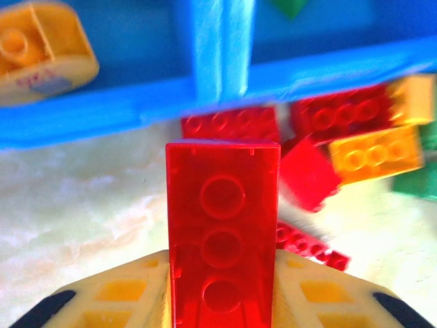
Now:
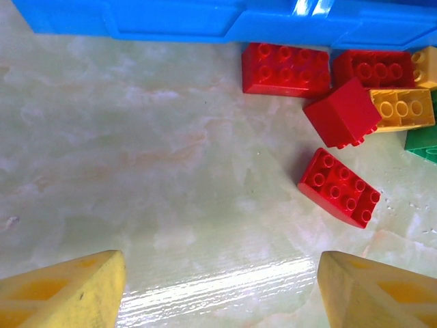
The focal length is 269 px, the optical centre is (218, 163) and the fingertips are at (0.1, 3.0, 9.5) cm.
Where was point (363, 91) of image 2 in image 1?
[318, 149]
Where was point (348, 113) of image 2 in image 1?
[298, 183]
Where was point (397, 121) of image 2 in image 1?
[371, 172]
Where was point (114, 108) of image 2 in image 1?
[51, 204]
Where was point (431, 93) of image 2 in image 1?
[419, 129]
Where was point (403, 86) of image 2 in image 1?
[377, 128]
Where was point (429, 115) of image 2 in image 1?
[417, 155]
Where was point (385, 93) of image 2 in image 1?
[352, 141]
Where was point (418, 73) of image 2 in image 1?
[394, 110]
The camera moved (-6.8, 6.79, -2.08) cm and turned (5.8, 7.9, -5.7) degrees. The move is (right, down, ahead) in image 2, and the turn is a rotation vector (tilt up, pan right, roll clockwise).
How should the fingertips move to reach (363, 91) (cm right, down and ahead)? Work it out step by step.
Match in image 1: (318, 149)
Lens distortion: small
Corrected for the turn = (318, 149) rotated by (-5.8, -7.9, 5.7) degrees = (277, 184)
Shift in y = 184 - 91 = 93 px
Pixels from centre = 184 - 163 = 21 px
Depth = (focal length · move down - pixels from centre · move ahead) / shift = (269 · 6.79 - 21 · (-2.08)) / 93 = (1826.51 - (-43.68)) / 93 = 1870.19 / 93 = 20.1 cm
Right of the camera ≈ 11.0 cm
Down from the camera ≈ -5.5 cm
Offset = (right, down, depth) - fingertips = (11.0, -5.5, 20.1) - (0.1, 3.0, 9.5) = (10.9, -8.5, 10.6) cm
If I closed now, would that point be between the fingertips? no
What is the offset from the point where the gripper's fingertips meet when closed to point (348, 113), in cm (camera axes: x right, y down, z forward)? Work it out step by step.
Match in image 1: (298, 183)
Lens distortion: small
Corrected for the turn = (298, 183) rotated by (-5.8, -7.9, 5.7) degrees = (256, 216)
Shift in y = 216 - 113 = 103 px
Pixels from centre = 216 - 163 = 53 px
Depth = (focal length · move down - pixels from centre · move ahead) / shift = (269 · 6.79 - 53 · (-2.08)) / 103 = (1826.51 - (-110.24)) / 103 = 1936.75 / 103 = 18.8 cm
Right of the camera = (x - centre x) · depth / focal length = (348 - 218) · 18.8 / 269 = 9.1 cm
Down from the camera = (y - centre y) · depth / focal length = (113 - 163) · 18.8 / 269 = -3.5 cm
Offset = (right, down, depth) - fingertips = (9.1, -3.5, 18.8) - (0.1, 3.0, 9.5) = (9.0, -6.5, 9.3) cm
If I closed now, would that point be between the fingertips? no
